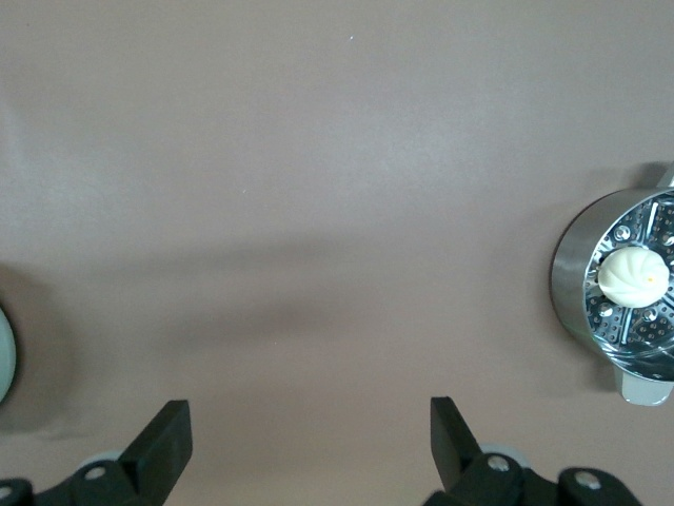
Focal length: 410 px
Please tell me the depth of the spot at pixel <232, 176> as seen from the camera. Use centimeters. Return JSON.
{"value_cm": 53.3}

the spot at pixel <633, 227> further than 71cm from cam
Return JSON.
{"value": false}

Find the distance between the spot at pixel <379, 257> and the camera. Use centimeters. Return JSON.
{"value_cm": 54.7}

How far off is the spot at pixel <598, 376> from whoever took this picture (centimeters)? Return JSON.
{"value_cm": 57.0}

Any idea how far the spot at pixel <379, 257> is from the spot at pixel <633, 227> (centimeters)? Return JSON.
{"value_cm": 33.3}

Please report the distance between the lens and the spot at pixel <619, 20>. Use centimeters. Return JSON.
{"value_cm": 49.4}

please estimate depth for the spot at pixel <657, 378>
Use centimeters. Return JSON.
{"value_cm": 50.0}

